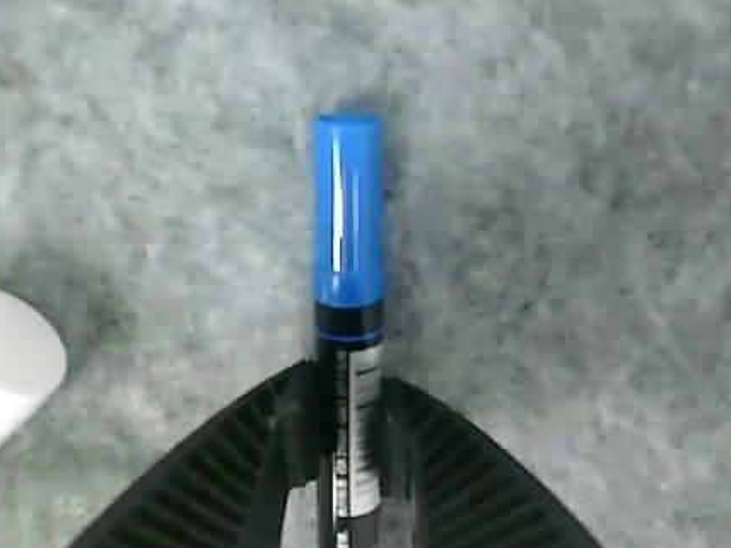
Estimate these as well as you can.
Compared with the spot at <14, 530>, is the spot at <52, 376> farther from the camera?
Answer:
no
Depth-wise, which is further back, the spot at <456, 536> or the spot at <53, 352>? Reply in plain English.
Answer:
The spot at <53, 352> is farther.
The spot at <309, 94> is how far from the camera? Reply in plain English.
Answer:
10.8 cm or so.
i need the depth for the spot at <291, 197>
Reply in plain English.
Answer:
Close to 11.3 cm.
If you stretched a string from the spot at <84, 70> straight to the spot at <14, 530>, how long would it be? Reply in plain English.
Answer:
It's about 8.2 cm.
depth of the spot at <84, 70>
Reply in plain English.
Answer:
It's about 10.8 cm away.
